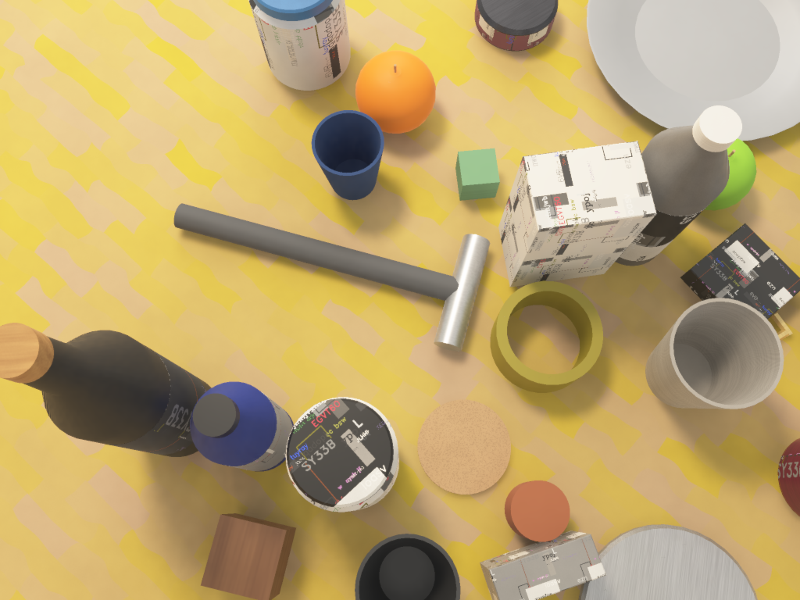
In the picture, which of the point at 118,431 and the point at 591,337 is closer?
the point at 118,431

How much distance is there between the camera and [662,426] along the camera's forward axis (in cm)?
66.9

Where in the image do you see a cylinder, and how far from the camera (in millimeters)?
(537, 510), 612 millimeters

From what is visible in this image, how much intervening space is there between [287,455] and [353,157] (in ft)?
1.095

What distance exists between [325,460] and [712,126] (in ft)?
1.195

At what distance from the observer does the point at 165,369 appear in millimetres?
528

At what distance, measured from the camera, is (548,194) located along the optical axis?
0.565m

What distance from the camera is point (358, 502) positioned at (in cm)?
51.7

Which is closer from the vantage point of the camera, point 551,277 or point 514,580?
point 514,580

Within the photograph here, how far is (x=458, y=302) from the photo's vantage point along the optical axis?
2.212ft

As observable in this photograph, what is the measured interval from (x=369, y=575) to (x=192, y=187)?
41.3 centimetres

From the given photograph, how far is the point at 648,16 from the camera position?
0.782 metres

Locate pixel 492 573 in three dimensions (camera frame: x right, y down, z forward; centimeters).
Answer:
(7.2, 21.4, 56.7)

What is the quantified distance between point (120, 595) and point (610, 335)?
502 millimetres

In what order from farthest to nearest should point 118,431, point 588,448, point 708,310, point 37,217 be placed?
point 37,217 > point 588,448 > point 708,310 > point 118,431

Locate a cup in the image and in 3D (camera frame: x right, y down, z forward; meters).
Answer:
(349,152), at (-0.051, -0.148, 0.728)

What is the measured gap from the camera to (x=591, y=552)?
571 mm

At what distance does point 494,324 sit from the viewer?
2.183 ft

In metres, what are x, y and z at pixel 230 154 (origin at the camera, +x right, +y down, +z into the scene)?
(-0.174, -0.150, 0.745)
